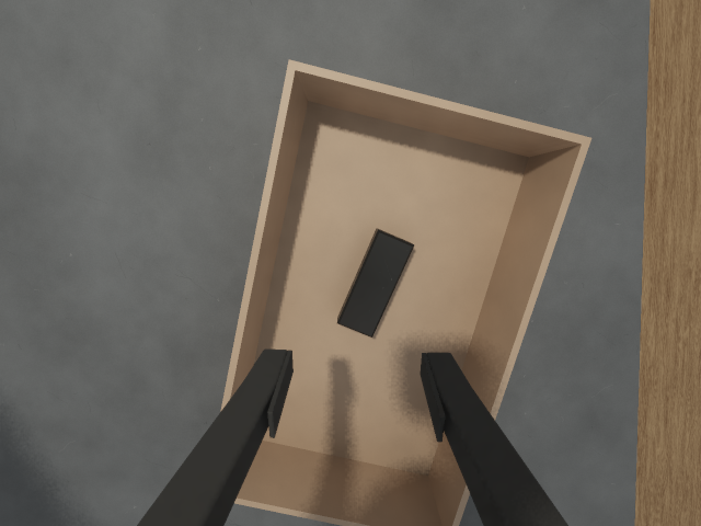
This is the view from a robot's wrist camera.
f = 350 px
- distance from the bin at <445, 298> to the block at <375, 283>: 2.2 inches
- direct distance point <599, 392>–point <520, 377>: 2.4 inches
- distance from point <698, 156> to point <400, 244>: 51.4 inches
- point <6, 156> to point <598, 493> straight line: 19.8 inches
- measured depth of the block at <375, 283>: 9.1 inches
- point <698, 156> camera range: 40.5 inches
- camera range to point <598, 493>: 11.0 inches
